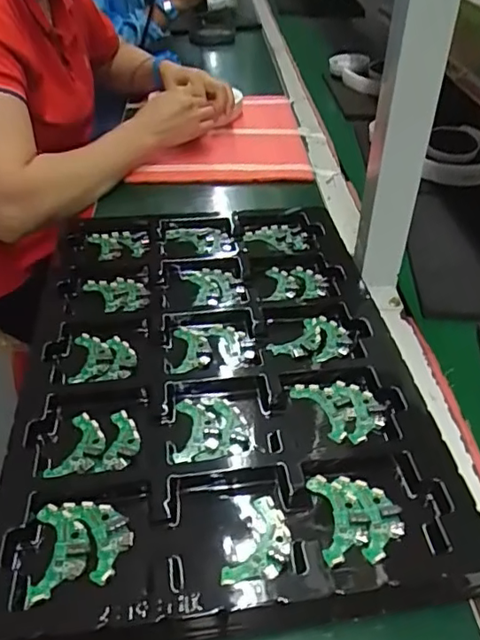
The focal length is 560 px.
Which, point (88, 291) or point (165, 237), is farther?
point (165, 237)

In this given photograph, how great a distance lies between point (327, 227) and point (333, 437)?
0.281 metres

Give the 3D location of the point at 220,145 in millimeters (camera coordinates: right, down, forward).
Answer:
(-30, -274, 892)

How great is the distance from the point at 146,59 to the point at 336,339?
68.5 cm

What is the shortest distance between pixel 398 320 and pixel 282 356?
0.147 meters

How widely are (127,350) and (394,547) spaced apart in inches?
10.50

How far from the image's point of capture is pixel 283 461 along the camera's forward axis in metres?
0.381

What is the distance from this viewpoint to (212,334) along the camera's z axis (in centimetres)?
50.9

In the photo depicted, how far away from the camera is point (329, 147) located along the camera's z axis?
879 millimetres

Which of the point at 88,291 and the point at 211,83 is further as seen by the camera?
the point at 211,83

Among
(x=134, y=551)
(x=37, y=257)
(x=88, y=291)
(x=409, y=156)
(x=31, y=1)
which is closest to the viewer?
(x=134, y=551)

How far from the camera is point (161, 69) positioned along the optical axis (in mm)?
907

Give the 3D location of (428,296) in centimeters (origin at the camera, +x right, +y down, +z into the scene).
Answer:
(19.6, -2.4, 57.8)

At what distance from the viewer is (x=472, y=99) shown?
4.172 ft

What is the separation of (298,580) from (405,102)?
0.379 metres

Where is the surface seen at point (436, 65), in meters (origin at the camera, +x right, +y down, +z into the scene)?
(0.159, -0.206, 0.453)

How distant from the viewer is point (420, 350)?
512 millimetres

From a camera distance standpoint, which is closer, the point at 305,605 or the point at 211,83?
the point at 305,605

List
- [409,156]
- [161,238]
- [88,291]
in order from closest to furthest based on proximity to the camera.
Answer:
[409,156] → [88,291] → [161,238]

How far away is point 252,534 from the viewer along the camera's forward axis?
35.1 centimetres

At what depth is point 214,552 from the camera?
1.130 feet

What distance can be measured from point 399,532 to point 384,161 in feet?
1.033

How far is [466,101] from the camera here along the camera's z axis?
1.284m
